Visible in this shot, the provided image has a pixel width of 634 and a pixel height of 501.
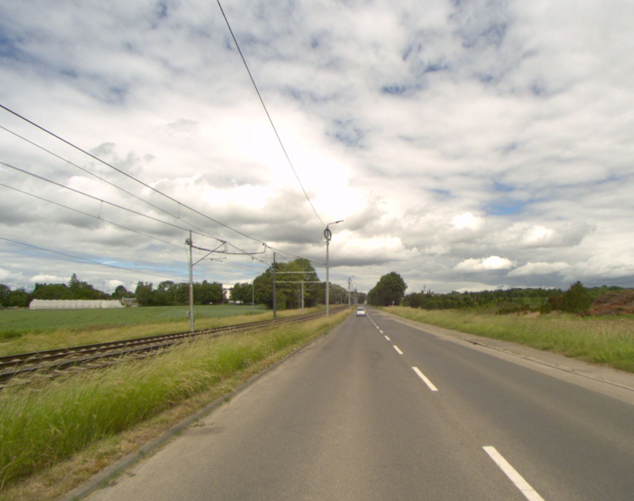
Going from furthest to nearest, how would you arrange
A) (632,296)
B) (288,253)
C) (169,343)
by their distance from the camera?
(632,296), (288,253), (169,343)

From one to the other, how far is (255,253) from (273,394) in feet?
89.9

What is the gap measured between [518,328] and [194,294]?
86.1 feet

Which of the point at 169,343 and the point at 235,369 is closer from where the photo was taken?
the point at 235,369

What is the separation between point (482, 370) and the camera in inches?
378

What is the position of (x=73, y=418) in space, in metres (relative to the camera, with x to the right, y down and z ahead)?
(-2.66, 1.86, 4.39)

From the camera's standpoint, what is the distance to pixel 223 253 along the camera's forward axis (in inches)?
1381

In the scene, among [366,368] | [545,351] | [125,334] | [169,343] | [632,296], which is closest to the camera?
[366,368]

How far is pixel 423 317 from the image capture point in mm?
44051

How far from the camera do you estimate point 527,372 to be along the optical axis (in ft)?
30.1

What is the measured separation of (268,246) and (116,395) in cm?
2972

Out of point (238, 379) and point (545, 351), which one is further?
point (545, 351)

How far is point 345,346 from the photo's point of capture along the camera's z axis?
1681 cm

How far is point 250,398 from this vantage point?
740 cm

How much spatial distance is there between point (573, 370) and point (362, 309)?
2443 inches

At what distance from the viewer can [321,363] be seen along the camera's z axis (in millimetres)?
11855

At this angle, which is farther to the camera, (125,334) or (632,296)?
(632,296)

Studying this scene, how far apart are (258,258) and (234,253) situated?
7.26 feet

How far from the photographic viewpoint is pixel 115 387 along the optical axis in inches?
187

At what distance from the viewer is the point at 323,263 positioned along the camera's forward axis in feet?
109

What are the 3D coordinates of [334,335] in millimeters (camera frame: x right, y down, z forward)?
(1155, 5247, 23585)

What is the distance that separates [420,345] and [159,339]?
51.5 ft

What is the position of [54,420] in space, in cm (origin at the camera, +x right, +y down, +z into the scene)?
(-242, 159, 372)
